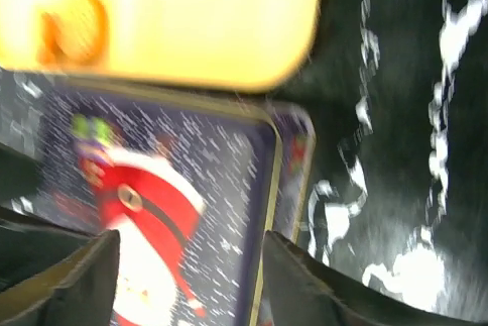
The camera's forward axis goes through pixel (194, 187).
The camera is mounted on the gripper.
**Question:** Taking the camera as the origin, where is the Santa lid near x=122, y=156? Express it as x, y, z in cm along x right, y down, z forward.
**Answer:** [-4.0, -1.7, 22.1]

